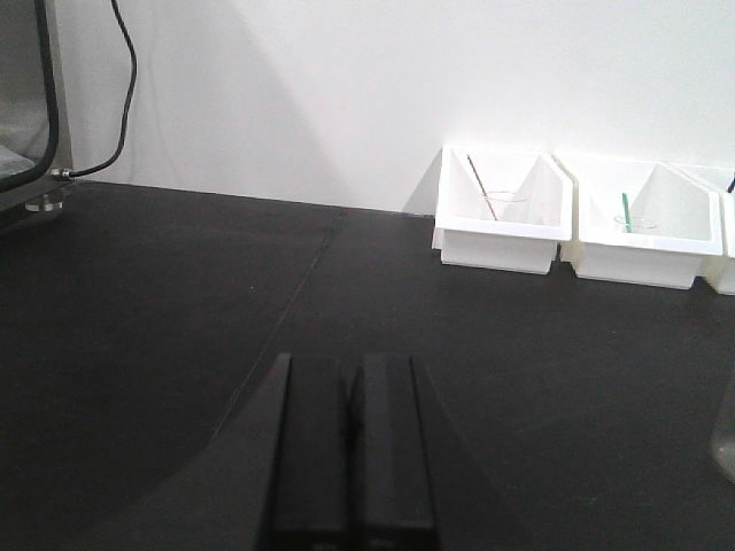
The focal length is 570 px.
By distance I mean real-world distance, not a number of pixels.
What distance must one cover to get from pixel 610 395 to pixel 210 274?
1.358 feet

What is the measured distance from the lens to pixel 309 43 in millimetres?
828

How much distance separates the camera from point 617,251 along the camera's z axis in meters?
0.67

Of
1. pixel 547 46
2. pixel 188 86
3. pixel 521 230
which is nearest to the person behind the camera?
pixel 521 230

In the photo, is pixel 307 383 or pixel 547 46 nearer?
pixel 307 383

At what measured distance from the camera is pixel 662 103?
806 millimetres

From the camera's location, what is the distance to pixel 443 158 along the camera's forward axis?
2.548 ft

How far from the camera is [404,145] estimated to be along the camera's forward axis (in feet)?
2.83

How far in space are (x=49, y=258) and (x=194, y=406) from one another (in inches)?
13.36

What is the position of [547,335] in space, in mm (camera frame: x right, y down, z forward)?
(185, 83, 548)

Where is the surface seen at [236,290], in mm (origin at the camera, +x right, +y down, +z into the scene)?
(-124, 44, 600)

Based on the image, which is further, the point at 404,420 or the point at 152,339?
the point at 152,339

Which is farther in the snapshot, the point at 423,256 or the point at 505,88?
the point at 505,88

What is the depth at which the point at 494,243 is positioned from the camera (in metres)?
0.68

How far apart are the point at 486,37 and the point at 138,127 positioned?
1.774 ft

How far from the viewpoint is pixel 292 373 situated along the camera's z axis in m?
0.11

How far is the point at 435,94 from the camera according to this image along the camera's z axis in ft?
2.74

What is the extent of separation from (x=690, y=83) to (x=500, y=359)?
1.812 ft

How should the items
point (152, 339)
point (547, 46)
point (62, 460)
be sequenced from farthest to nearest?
point (547, 46) → point (152, 339) → point (62, 460)

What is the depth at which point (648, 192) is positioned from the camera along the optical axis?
820mm

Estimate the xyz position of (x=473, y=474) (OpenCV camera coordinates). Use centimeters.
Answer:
(1.7, 3.1, 8.0)

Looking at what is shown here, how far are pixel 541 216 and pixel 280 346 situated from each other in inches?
15.63

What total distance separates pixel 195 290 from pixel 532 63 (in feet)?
1.83
